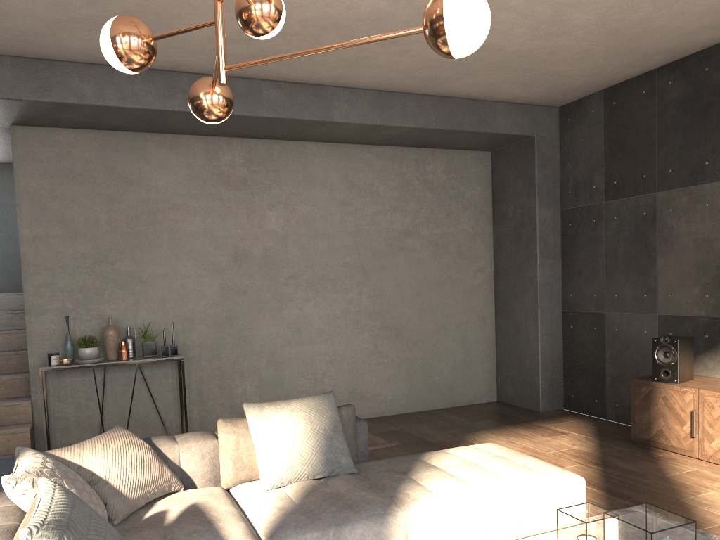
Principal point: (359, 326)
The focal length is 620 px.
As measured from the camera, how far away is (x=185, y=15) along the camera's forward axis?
3.80 meters

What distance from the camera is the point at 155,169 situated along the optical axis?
5423 mm

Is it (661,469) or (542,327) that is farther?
(542,327)

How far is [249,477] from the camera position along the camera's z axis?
3.33 m

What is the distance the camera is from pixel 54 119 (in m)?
4.88

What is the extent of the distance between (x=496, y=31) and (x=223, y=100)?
247 cm

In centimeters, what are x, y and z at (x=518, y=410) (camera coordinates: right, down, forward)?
(165, 87, 646)

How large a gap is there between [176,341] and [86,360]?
807mm

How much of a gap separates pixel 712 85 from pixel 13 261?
6638 millimetres

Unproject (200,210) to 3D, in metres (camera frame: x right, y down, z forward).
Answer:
(-1.43, -1.05, 5.59)

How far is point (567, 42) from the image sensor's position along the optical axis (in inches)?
176

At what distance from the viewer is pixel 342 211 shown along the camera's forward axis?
20.1 feet

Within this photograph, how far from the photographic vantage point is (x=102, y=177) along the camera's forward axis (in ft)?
17.3

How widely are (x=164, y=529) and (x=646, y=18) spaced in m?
4.25

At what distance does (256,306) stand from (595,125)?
3.57 metres

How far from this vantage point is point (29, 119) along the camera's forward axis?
4849 mm

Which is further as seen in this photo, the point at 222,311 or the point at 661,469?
the point at 222,311

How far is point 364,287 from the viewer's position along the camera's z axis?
626 cm

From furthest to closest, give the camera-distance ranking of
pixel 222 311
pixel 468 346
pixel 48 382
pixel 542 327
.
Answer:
pixel 468 346
pixel 542 327
pixel 222 311
pixel 48 382

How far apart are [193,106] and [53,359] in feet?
10.5

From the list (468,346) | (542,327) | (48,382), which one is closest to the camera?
(48,382)

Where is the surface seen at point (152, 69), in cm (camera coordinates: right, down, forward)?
(-157, -194, 468)

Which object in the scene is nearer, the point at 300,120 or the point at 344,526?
the point at 344,526
